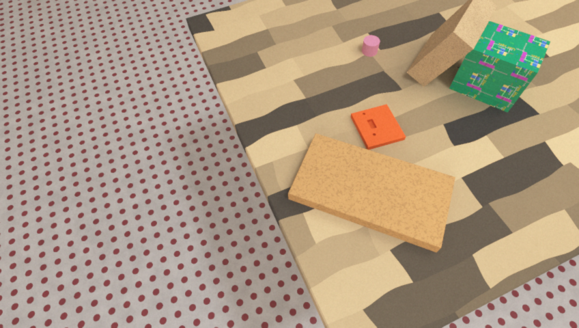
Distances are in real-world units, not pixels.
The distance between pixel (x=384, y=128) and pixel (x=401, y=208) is 149 mm.
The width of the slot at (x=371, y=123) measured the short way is 10 mm.
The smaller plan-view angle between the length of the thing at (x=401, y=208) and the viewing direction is 65 degrees.
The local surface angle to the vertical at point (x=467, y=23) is 67 degrees.
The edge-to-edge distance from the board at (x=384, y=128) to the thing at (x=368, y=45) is 126 mm.
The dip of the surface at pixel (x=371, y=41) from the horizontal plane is 0 degrees.
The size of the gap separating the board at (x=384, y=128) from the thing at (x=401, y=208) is 12 mm.
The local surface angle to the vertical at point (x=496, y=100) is 0 degrees.
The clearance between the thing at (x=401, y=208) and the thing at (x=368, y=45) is 221 mm.
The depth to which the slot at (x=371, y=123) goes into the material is 6 mm.
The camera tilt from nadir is 31 degrees.
